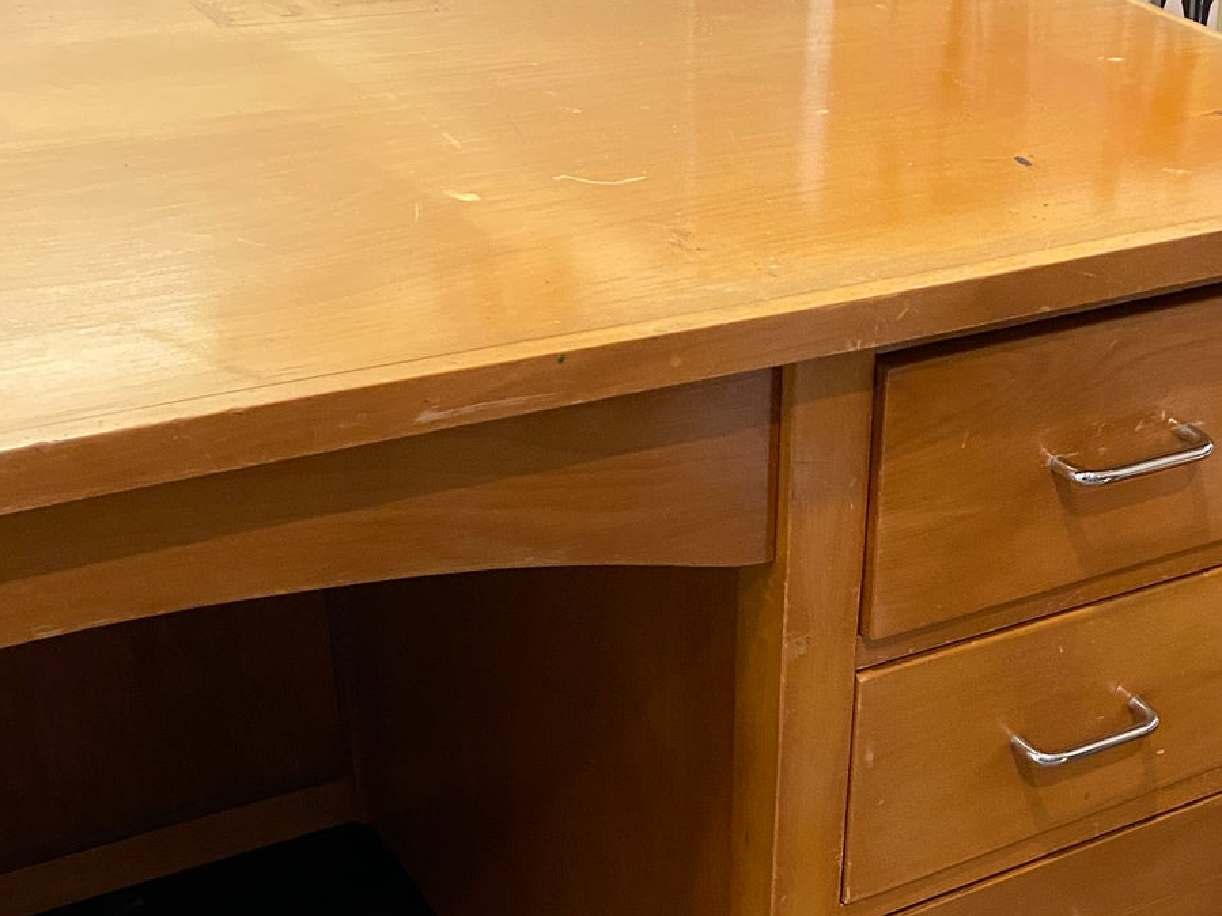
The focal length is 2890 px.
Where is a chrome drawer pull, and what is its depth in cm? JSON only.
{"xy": [1137, 469], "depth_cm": 170.0}
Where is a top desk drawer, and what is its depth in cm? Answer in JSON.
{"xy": [1093, 420], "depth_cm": 168.7}
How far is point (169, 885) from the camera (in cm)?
234.0
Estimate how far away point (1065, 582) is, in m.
1.731
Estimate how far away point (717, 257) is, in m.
1.551
